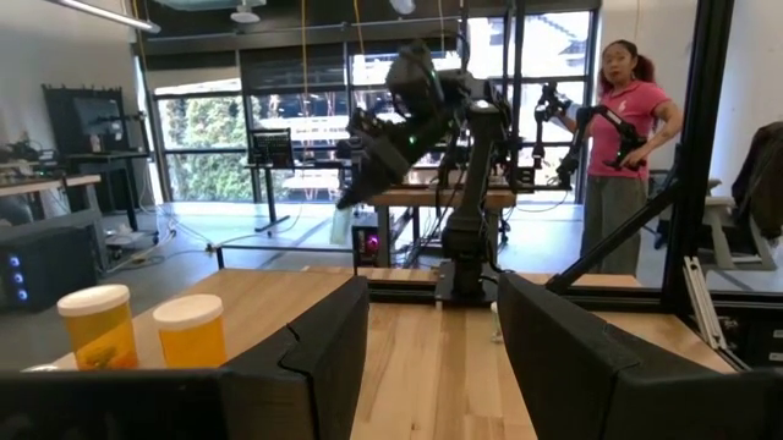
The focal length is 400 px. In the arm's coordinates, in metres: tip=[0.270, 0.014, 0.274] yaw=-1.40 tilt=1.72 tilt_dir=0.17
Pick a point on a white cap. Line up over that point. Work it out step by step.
White cap: pixel (99, 298)
Going straight down, the gripper lands: below the picture
Gap right in the picture ≈ -0.244 m
Gap up in the picture ≈ 0.182 m
Picture right, in the arm's axes = (cos(yaw), sin(yaw)) = (cos(-1.40), sin(-1.40)) = (0.170, -0.985)
Picture up, in the arm's axes = (-sin(yaw), cos(yaw)) = (0.985, 0.170)
Move = gap right × picture right + gap up × picture up = -0.244 × (0.170, -0.985) + 0.182 × (0.985, 0.170) = (0.138, 0.271) m
New position = tip + move = (0.270, 0.014) + (0.138, 0.271) = (0.408, 0.285) m
Distance to move = √(0.138² + 0.271²) = 0.304 m
Lined up before moving (within 0.02 m)? 0.304 ≥ 0.02, so no
